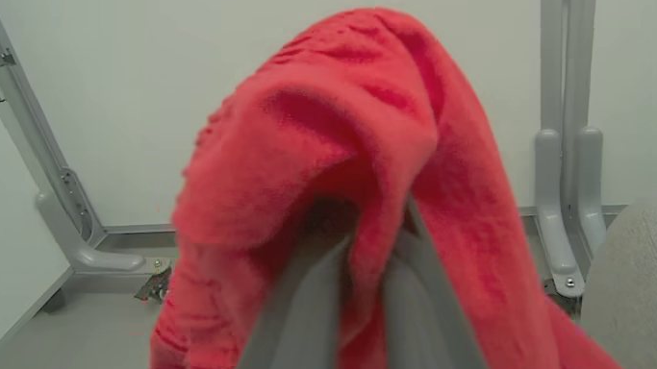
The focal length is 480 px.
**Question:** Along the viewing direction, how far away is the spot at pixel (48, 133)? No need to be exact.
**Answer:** ~959 millimetres

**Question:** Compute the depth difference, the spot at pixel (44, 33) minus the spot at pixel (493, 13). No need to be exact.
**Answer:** ~161 millimetres

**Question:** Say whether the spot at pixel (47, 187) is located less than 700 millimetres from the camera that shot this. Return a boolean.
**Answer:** false

